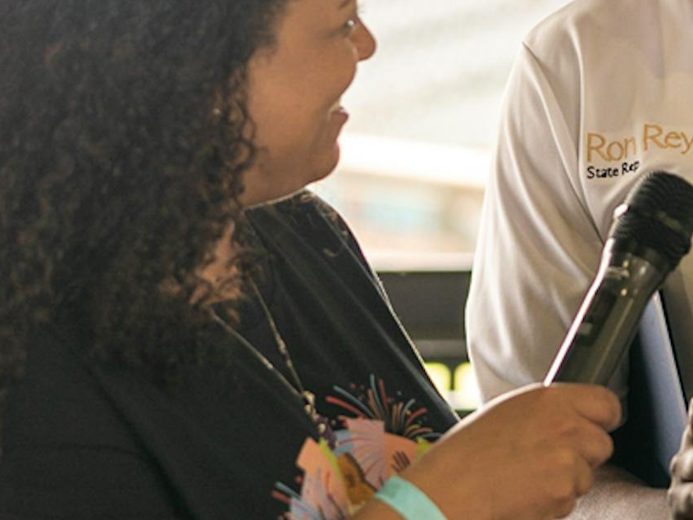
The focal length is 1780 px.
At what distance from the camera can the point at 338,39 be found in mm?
1215

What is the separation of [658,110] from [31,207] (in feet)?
2.08

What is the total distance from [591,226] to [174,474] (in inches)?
22.7

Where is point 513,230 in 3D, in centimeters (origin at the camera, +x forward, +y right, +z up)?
(158, 15, 3)

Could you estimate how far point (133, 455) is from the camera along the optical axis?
3.58 feet

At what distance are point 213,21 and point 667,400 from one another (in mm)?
527

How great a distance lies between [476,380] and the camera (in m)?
1.60

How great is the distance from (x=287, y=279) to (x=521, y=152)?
331mm

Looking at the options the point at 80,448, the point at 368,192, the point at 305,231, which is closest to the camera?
the point at 80,448

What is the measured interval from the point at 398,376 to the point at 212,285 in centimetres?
23

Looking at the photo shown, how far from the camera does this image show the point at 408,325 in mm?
2824

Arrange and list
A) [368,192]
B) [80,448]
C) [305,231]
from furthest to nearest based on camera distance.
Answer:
[368,192]
[305,231]
[80,448]

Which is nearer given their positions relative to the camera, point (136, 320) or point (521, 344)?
point (136, 320)

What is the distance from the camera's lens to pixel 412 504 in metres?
1.12

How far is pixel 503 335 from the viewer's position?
5.17 feet

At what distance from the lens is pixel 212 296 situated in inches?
46.0

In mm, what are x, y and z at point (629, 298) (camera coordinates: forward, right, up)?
(1244, 198, -27)

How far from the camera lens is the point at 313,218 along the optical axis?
145 centimetres

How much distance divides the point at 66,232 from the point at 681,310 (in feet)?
2.04

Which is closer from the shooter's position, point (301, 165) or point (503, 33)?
point (301, 165)

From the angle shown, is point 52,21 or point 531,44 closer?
point 52,21

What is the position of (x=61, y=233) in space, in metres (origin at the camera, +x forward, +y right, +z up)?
(1.11, -0.17, 0.02)

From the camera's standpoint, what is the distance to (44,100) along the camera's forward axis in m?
1.11
